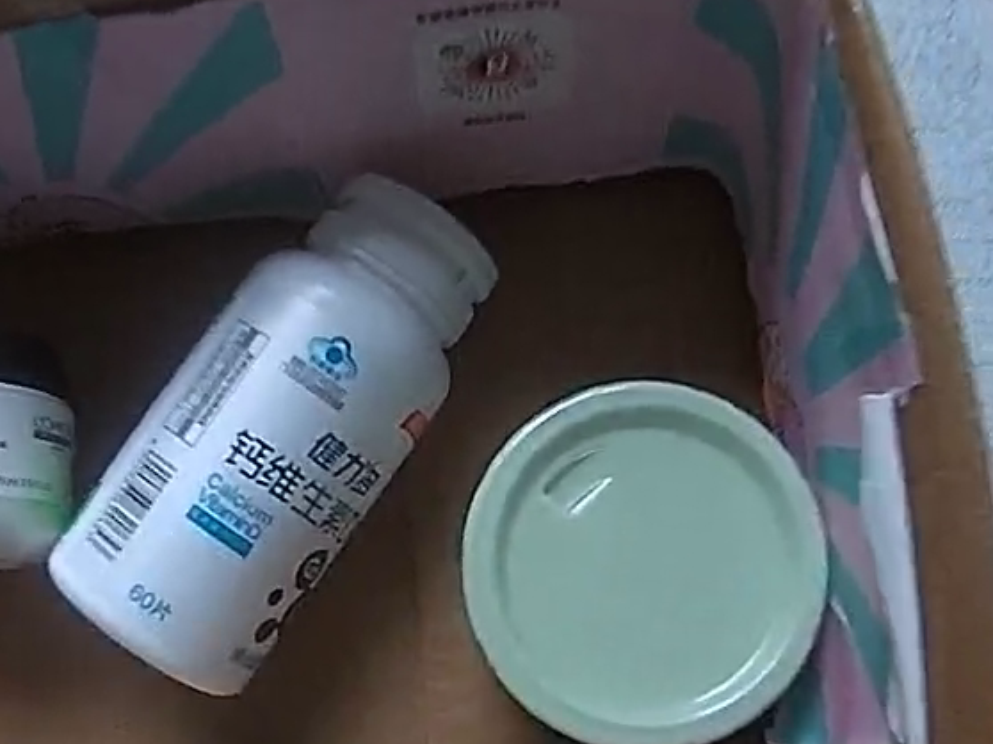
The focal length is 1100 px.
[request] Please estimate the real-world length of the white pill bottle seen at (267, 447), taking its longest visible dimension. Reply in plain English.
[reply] Physically, the white pill bottle seen at (267, 447) is about 4.0 in in length.
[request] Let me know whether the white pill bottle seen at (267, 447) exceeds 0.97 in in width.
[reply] Yep
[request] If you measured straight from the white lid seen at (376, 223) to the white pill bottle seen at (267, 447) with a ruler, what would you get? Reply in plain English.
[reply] The vector from the white lid seen at (376, 223) to the white pill bottle seen at (267, 447) has a length of 2.0 in.
